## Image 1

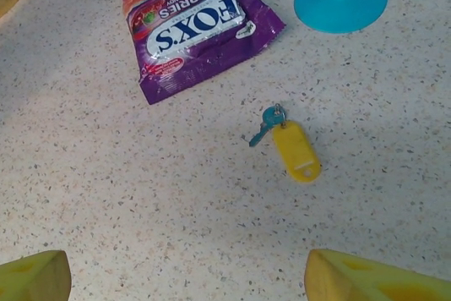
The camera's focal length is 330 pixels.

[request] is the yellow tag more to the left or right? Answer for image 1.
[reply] right
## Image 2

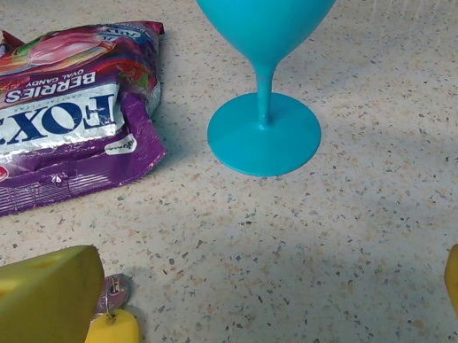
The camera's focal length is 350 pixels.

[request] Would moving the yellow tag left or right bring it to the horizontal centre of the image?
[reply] right
